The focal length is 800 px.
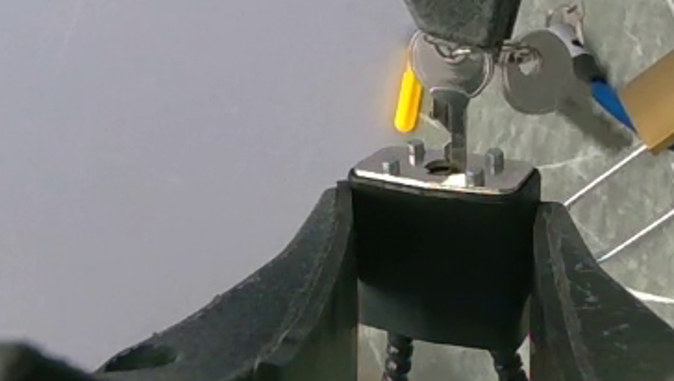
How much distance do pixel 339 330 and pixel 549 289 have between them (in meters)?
0.026

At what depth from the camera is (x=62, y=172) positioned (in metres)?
0.649

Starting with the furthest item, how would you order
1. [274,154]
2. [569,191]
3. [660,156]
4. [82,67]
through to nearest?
[274,154] > [82,67] > [569,191] > [660,156]

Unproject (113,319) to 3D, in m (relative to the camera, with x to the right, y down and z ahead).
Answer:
(-0.168, 0.098, 0.674)

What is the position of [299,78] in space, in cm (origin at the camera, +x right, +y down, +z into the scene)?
(-3.1, -9.9, 72.0)

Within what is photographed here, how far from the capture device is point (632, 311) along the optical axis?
0.089 m

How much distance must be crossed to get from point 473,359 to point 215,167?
0.266m

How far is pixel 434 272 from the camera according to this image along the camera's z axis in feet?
0.467

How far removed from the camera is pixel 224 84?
69.4 centimetres

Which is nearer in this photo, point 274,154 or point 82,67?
point 82,67

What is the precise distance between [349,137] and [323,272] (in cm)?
64.0

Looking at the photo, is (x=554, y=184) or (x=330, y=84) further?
(x=330, y=84)

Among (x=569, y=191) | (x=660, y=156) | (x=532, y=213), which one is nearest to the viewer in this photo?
(x=532, y=213)

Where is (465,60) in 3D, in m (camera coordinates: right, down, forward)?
(0.022, -0.022, 0.132)

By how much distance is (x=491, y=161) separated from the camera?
0.456ft

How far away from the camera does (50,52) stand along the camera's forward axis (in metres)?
0.638

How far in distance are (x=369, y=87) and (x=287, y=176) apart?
11.2cm

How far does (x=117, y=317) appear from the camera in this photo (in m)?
0.675

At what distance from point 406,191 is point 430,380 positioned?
520mm

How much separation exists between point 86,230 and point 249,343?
602mm

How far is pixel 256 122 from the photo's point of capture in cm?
70.8

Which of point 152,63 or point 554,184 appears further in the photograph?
point 152,63

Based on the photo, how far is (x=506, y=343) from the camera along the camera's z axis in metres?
0.143
